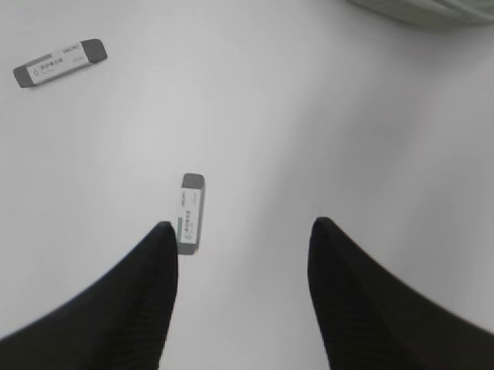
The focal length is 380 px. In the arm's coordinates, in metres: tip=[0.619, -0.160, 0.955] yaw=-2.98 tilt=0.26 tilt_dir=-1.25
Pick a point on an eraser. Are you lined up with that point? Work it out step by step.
Eraser: at (86, 53)
Where the gripper would land: (249, 165)
Gap right in the image ≈ -0.114 m
Gap up in the image ≈ 0.080 m
Image right, in the arm's axes = (cos(yaw), sin(yaw)) = (cos(-2.98), sin(-2.98)) = (-0.987, -0.161)
Image up, in the arm's axes = (-sin(yaw), cos(yaw)) = (0.161, -0.987)
Move = gap right · image right + gap up · image up = -0.114 · (-0.987, -0.161) + 0.080 · (0.161, -0.987) = (0.125, -0.061) m
Target = tip + move = (0.619, -0.160) + (0.125, -0.061) = (0.744, -0.221) m
Distance to move = √(0.125² + (-0.061)²) = 0.139 m
Lined up (within 0.02 m)? 0.139 ≥ 0.02, so no
